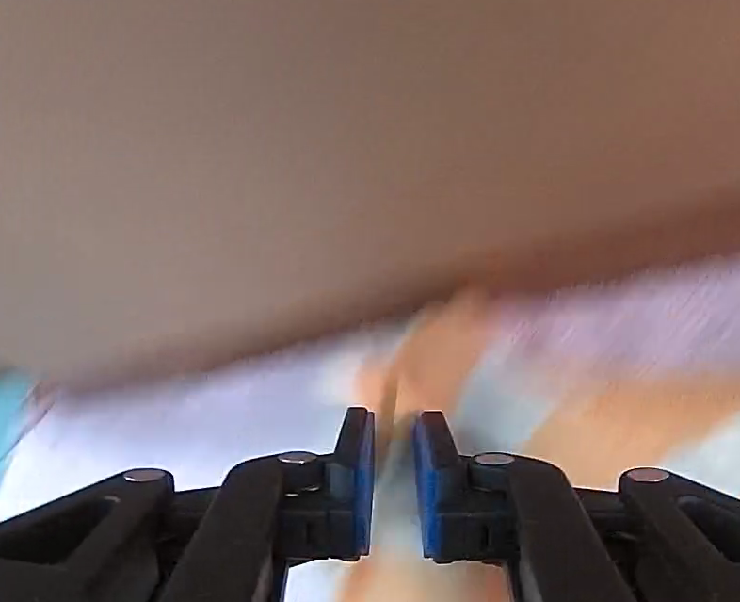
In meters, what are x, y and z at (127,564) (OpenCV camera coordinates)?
(-0.028, 0.031, 0.074)

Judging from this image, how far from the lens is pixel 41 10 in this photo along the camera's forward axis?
0.183 metres

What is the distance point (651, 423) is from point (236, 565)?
0.114m

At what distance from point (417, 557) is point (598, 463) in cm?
5.6

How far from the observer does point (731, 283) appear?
0.500 ft

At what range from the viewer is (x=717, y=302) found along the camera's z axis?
0.504 feet

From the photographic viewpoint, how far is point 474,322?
0.222 metres

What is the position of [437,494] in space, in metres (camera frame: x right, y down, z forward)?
(0.010, 0.029, 0.104)

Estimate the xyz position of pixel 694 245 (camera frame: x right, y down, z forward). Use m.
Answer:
(0.084, -0.014, 0.168)

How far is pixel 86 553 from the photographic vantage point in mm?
72

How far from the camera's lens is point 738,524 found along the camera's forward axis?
75mm

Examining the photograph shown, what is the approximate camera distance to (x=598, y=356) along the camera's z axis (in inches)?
6.94

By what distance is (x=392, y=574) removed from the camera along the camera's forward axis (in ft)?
0.606

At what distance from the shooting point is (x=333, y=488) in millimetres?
106
